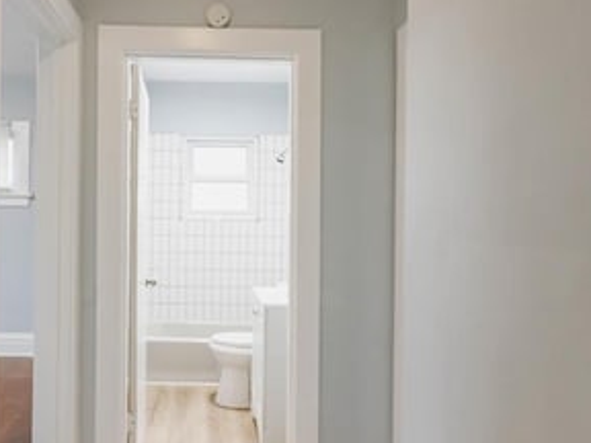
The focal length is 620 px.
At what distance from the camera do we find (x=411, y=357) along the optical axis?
53.2 inches

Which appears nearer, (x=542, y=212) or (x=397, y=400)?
(x=542, y=212)

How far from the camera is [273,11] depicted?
2.63 metres

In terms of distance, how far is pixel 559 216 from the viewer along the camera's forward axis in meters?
0.83

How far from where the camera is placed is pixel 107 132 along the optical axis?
2500 mm

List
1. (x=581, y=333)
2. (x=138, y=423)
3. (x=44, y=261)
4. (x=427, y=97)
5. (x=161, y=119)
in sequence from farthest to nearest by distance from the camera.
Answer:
(x=161, y=119)
(x=138, y=423)
(x=44, y=261)
(x=427, y=97)
(x=581, y=333)

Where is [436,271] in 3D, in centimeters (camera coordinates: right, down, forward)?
(25, 9, 122)

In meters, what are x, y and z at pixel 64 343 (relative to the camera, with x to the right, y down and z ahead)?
(-0.91, 0.48, 2.34)

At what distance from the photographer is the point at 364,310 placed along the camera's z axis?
269 centimetres

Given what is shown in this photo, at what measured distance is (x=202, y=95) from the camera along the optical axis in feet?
16.9

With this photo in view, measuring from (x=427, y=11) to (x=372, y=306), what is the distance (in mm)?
1621

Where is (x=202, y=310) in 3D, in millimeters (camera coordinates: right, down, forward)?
(-792, 735, 5078)

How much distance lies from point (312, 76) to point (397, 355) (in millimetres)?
1209

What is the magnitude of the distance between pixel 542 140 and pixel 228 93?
4.53 meters

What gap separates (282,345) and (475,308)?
2362 millimetres

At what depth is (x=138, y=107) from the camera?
108 inches

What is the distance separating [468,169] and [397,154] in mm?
1618

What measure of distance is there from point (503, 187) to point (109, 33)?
2.01 meters

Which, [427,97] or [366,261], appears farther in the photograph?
[366,261]

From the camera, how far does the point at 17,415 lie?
3.71 m

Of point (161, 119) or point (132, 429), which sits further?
point (161, 119)

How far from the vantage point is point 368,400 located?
270 centimetres

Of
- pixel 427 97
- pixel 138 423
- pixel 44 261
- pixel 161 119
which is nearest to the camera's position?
pixel 427 97
